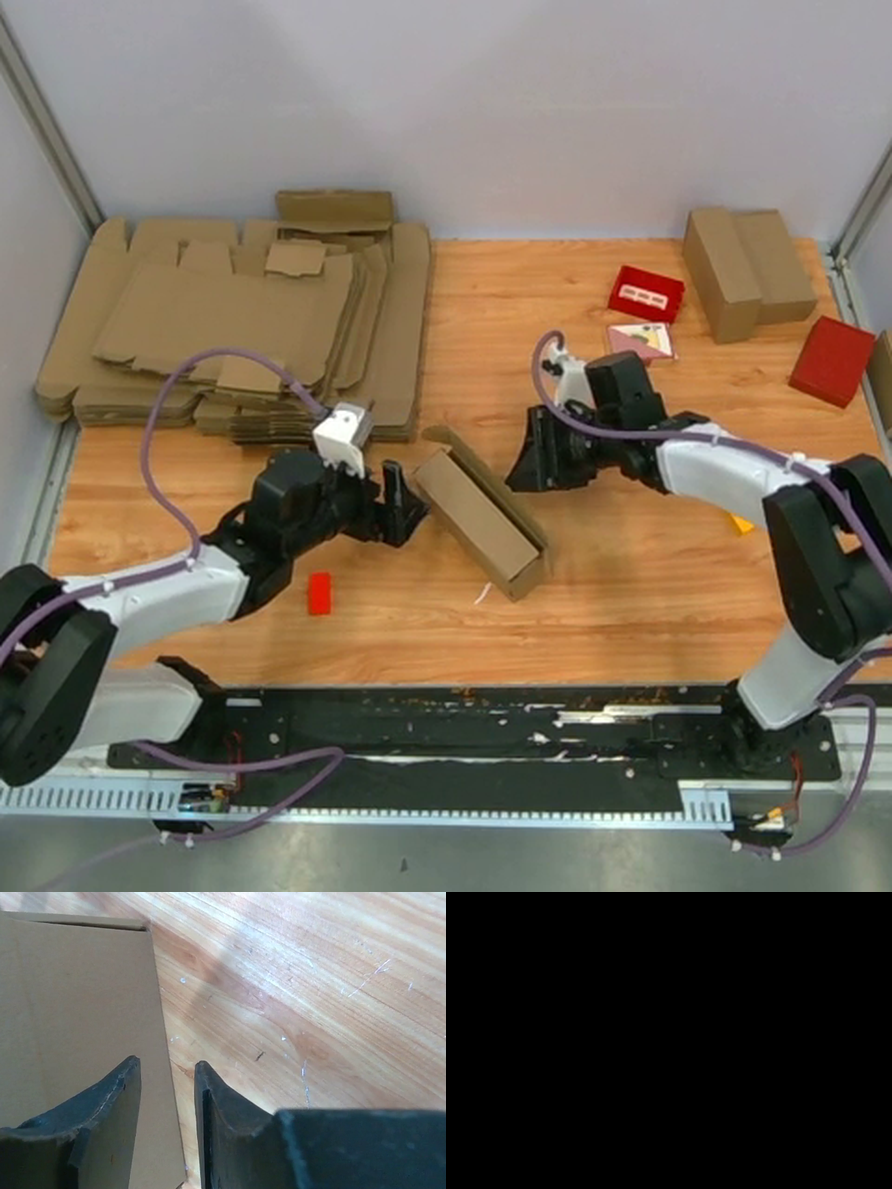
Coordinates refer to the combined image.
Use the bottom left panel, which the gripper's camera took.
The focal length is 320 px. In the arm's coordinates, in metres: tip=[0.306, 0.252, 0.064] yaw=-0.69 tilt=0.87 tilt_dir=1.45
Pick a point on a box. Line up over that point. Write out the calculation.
Box: at (17, 1005)
Going straight down, the gripper lands at: (215, 1043)
Gap right in the picture: about -0.043 m
Gap up in the picture: about 0.029 m
Picture right, in the arm's axes = (cos(yaw), sin(yaw)) = (cos(-0.69), sin(-0.69)) = (0.771, -0.637)
Picture up, in the arm's axes = (-sin(yaw), cos(yaw)) = (0.637, 0.771)
Move = gap right * picture right + gap up * picture up = -0.043 * (0.771, -0.637) + 0.029 * (0.637, 0.771) = (-0.015, 0.050) m
Target = tip + move = (0.306, 0.252) + (-0.015, 0.050) = (0.291, 0.302) m
Distance to move = sqrt((-0.015)^2 + 0.050^2) = 0.052 m
Lined up before moving (within 0.02 m)? 0.052 >= 0.02, so no
